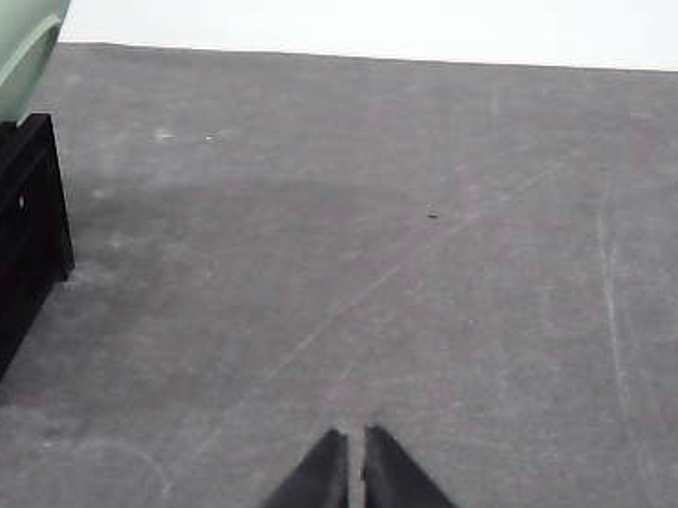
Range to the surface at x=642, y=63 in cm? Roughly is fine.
71
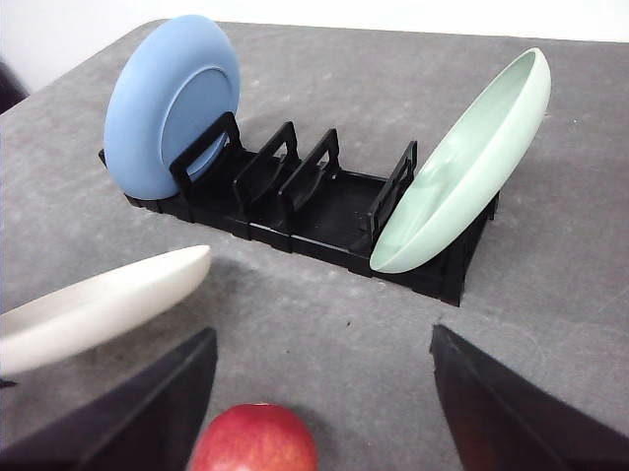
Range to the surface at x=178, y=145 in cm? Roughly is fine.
46
